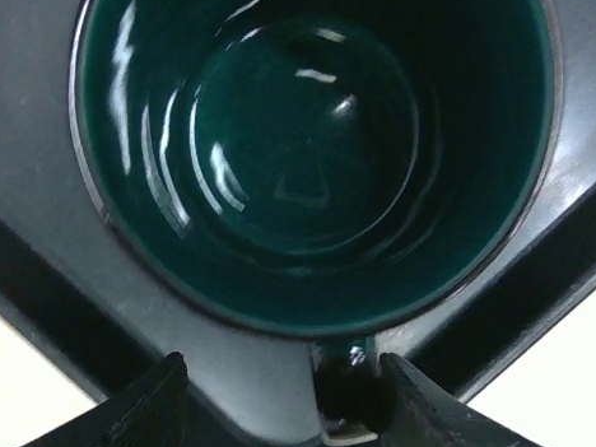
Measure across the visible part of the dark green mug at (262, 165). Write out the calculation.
True size ≈ 9.7 cm
Edges: (83, 165), (541, 165)
Size in pixels = 541 − 83 = 458 px
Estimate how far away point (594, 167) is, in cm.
18.1
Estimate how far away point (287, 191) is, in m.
0.161
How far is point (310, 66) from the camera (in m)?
0.156
